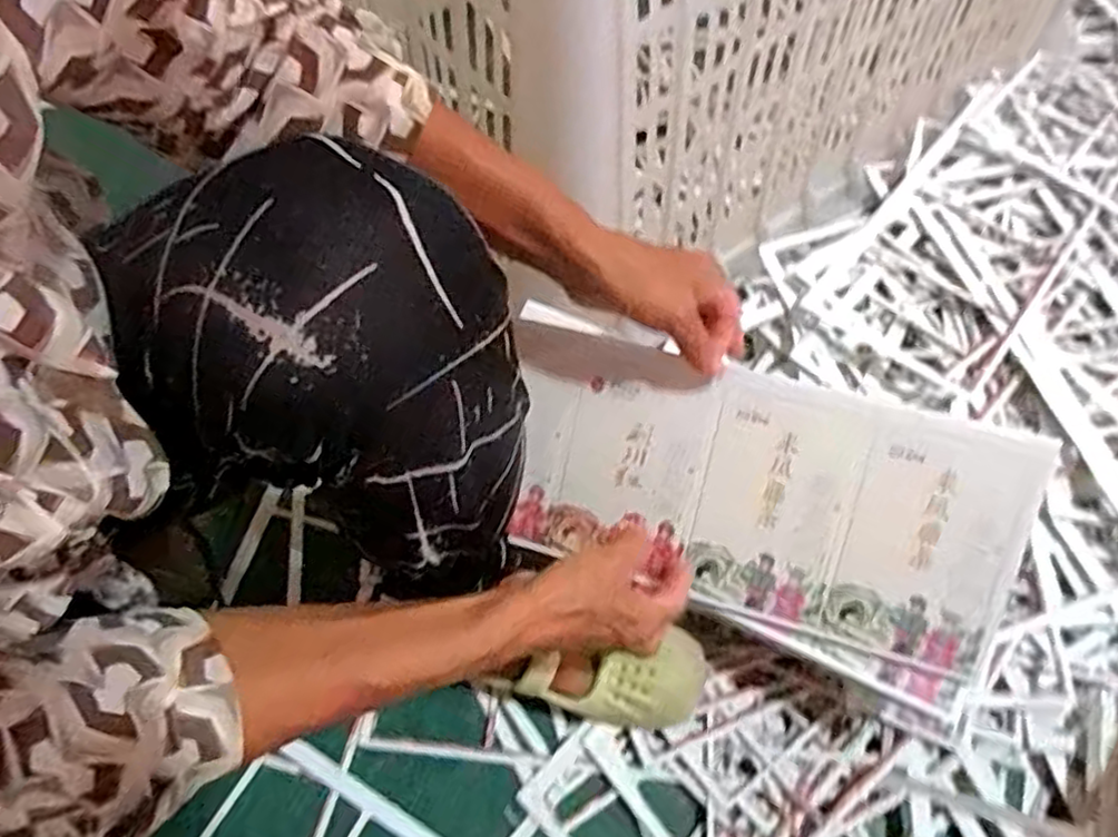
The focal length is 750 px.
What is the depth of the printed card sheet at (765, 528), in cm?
49.6
